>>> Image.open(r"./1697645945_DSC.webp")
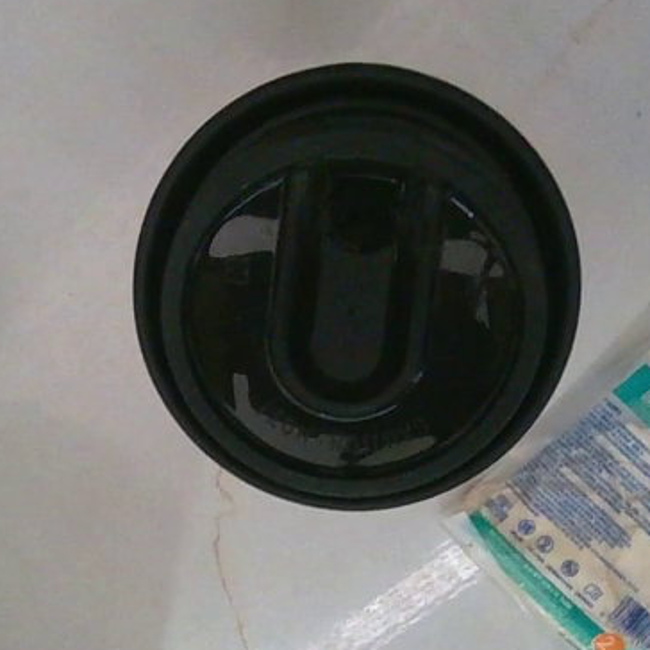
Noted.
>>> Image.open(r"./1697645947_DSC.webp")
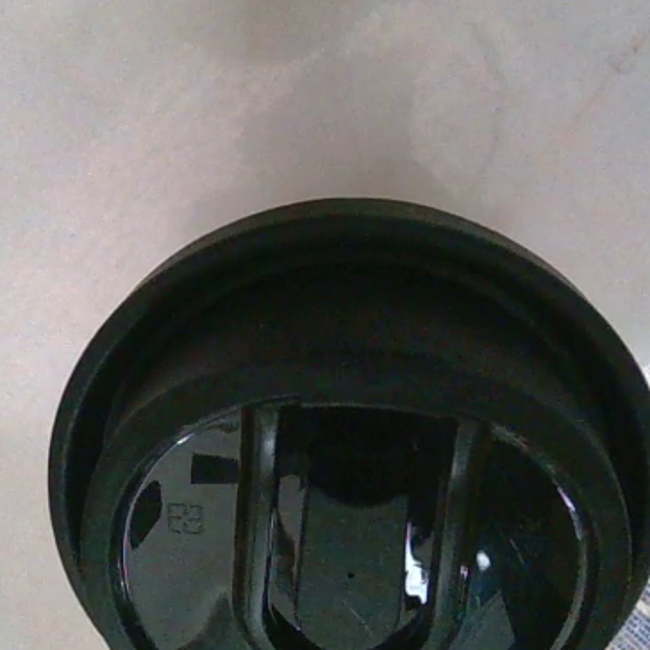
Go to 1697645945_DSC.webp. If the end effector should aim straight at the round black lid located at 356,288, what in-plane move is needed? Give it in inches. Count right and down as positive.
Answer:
[0.3, -1.2]
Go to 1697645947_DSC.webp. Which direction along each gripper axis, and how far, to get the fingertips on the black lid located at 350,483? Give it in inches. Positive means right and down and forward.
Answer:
[0.2, -1.0, -0.1]
